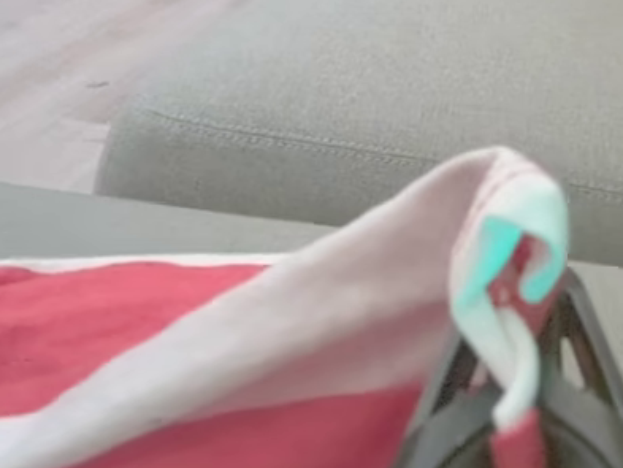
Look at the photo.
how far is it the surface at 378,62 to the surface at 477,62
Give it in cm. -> 8.4
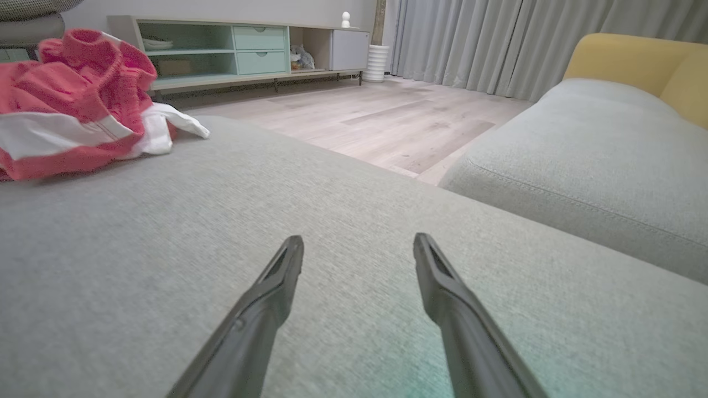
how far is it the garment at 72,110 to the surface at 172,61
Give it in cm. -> 201.3
